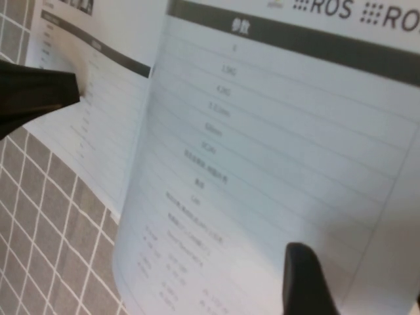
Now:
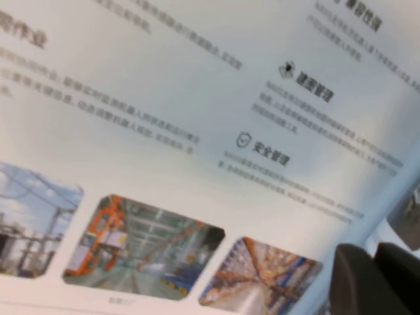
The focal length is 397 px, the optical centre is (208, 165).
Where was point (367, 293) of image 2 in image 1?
on the gripper
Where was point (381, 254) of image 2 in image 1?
on the gripper
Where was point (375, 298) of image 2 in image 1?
on the gripper
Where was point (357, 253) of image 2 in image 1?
on the gripper
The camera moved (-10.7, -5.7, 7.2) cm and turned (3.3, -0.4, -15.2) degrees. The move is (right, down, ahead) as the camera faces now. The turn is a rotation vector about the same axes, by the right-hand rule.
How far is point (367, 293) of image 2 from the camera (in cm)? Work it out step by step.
In image 1: it moves with the camera, so can't triangulate
Depth by eye ≈ 8.7 cm
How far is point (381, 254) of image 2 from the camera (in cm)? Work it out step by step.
In image 1: it moves with the camera, so can't triangulate
Depth by eye ≈ 10.8 cm
